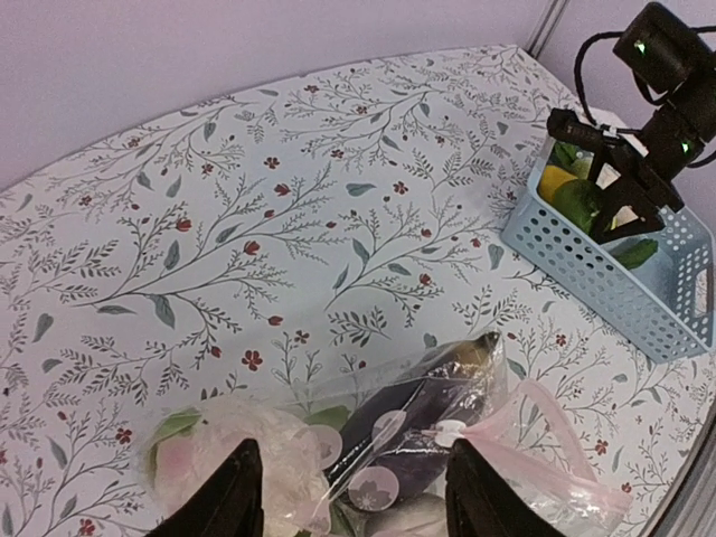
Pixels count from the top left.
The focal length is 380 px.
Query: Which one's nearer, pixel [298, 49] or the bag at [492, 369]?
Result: The bag at [492, 369].
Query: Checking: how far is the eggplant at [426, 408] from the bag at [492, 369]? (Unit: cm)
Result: 4.9 centimeters.
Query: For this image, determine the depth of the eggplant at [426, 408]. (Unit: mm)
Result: 194 millimeters.
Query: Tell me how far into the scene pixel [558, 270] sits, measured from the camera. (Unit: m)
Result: 0.366 meters.
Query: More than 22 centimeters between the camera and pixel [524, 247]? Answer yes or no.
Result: Yes.
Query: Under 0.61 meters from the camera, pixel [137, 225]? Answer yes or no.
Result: Yes.
